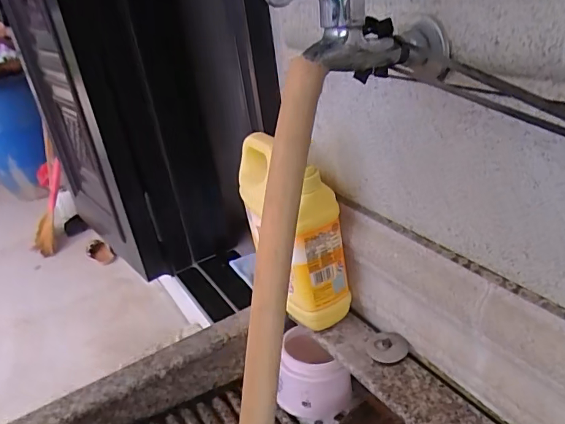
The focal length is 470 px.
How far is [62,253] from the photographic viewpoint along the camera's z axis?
2.42m

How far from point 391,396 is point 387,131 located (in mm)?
270

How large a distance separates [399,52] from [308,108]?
9.3 centimetres

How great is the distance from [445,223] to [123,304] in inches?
71.76

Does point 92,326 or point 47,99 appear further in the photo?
point 92,326

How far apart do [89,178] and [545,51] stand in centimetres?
176.2

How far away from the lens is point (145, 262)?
1.64m

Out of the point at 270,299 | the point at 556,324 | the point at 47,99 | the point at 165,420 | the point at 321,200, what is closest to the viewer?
the point at 270,299

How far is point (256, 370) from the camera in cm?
30.1

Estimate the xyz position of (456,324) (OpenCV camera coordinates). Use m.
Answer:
(0.162, 0.105, 0.427)

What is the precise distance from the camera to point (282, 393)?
0.57 metres

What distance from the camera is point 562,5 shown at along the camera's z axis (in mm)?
250

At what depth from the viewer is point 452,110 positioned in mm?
369

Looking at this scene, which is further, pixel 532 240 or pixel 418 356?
pixel 418 356

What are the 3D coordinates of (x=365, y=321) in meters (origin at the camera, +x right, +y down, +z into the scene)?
(0.107, 0.140, 0.591)

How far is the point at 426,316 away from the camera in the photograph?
47.2 centimetres

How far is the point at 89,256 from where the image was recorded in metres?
2.36

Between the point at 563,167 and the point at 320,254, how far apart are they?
0.877ft

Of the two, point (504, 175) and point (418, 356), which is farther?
point (418, 356)

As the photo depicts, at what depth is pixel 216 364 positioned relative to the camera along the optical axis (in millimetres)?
607

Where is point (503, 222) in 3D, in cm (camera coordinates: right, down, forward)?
(17.4, 0.8, 36.1)

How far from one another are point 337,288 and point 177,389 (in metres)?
0.24

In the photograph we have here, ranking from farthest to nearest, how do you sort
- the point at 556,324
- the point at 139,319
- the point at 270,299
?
the point at 139,319 → the point at 556,324 → the point at 270,299
